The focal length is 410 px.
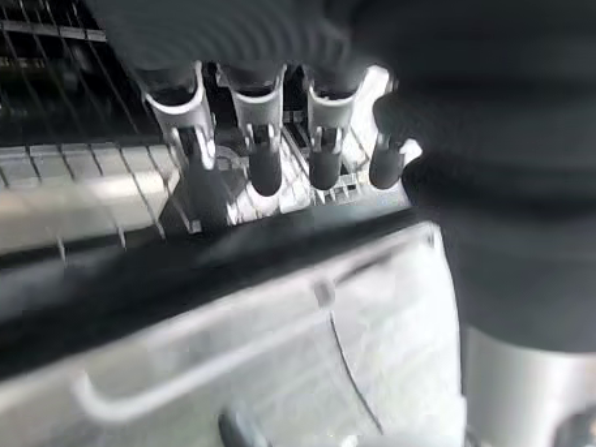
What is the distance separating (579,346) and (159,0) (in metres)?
0.08

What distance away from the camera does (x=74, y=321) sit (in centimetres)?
8.8

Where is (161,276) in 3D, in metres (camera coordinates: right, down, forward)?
(-0.034, 0.014, 0.102)

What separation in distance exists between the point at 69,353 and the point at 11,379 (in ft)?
0.04

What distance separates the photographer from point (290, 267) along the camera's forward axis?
0.12 m

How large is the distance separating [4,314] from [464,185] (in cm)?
9.0

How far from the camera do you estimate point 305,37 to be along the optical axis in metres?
0.07

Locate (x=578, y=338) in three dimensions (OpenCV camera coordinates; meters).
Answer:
(0.044, 0.018, 0.061)

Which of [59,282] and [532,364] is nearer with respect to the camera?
[532,364]

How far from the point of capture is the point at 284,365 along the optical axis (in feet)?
2.38

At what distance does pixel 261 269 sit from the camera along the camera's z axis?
4.60 inches

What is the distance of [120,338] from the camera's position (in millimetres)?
91

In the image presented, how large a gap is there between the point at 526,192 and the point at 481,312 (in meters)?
0.03

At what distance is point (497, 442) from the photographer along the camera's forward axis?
77 mm

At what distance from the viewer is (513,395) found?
0.07 m

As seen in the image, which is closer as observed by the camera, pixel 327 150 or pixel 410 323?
pixel 327 150

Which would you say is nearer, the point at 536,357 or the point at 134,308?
the point at 536,357

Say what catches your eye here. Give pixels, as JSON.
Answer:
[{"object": "pale bar handle", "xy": [211, 370]}]
